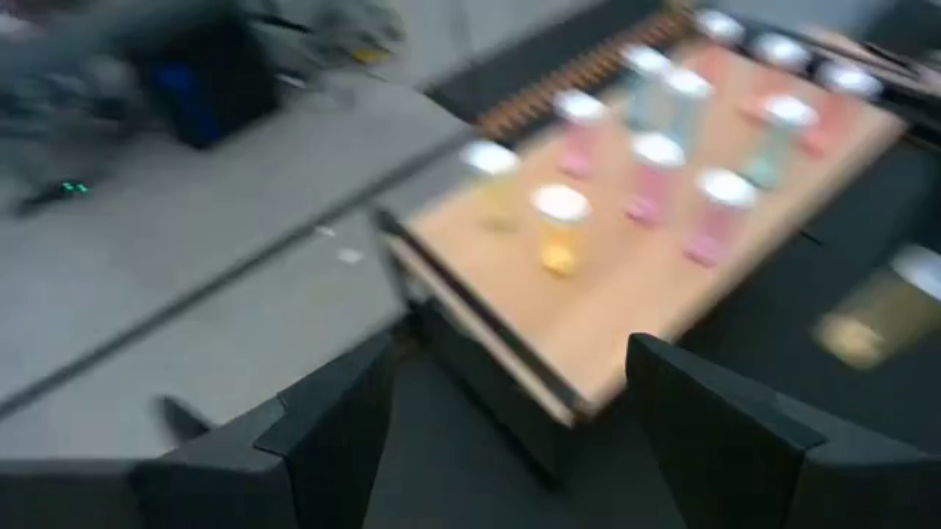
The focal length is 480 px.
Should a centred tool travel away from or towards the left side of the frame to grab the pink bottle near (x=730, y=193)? Away from
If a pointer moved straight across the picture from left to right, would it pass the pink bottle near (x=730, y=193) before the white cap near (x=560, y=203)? No
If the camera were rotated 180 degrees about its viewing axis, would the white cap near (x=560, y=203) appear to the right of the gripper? No
